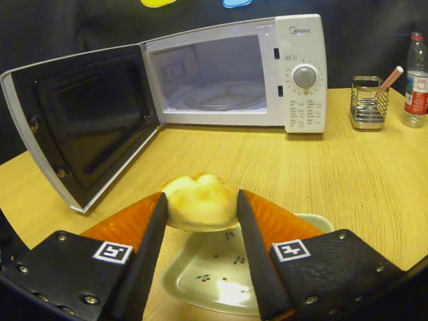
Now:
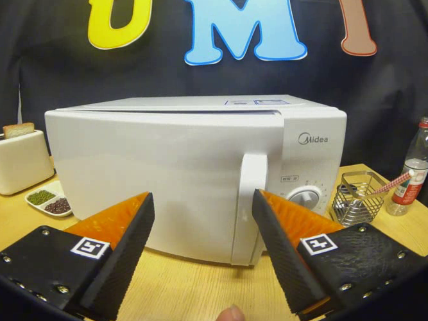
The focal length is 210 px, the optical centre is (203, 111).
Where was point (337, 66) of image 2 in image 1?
[351, 0]
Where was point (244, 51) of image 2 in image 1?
out of view
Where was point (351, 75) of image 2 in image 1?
[366, 8]
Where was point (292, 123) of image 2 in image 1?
[282, 21]
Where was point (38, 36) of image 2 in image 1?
[93, 9]
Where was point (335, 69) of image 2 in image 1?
[350, 2]
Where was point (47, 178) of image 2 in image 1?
hidden
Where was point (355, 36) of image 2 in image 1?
out of view
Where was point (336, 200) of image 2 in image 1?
[352, 101]
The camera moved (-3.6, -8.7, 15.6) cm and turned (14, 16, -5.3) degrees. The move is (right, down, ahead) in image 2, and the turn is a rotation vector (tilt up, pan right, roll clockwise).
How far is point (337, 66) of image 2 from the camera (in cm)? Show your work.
Match in image 1: (351, 0)
Lens distortion: too large to triangulate
Depth ≈ 48.0 cm
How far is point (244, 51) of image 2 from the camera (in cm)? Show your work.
Match in image 1: out of view, so can't triangulate
Depth ≈ 51.8 cm
